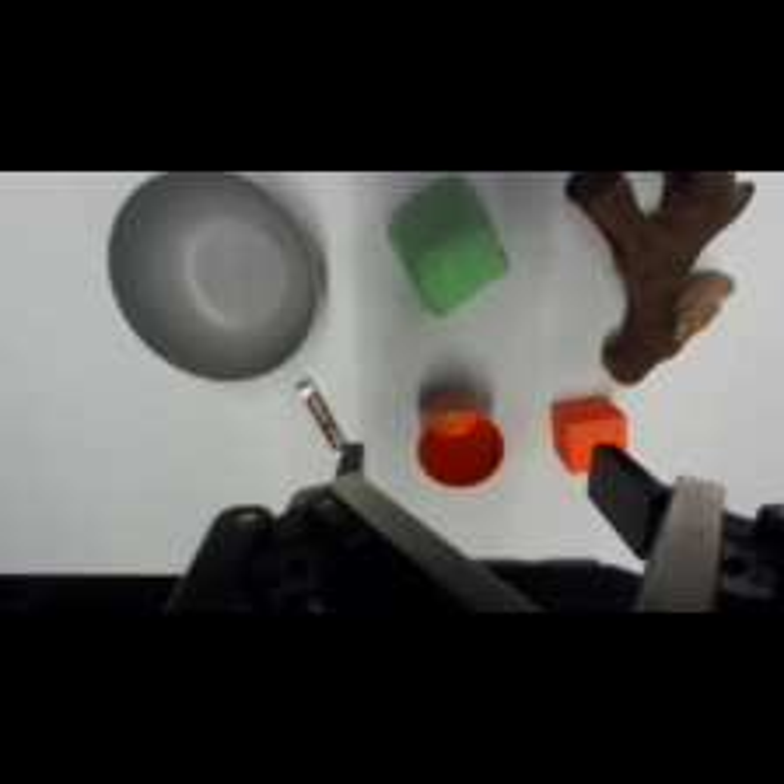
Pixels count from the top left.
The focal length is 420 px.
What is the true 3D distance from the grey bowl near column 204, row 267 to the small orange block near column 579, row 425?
38.4cm
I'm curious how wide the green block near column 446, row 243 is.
8.0cm
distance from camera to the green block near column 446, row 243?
35.3cm
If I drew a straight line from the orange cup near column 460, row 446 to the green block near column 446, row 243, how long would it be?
20.0cm
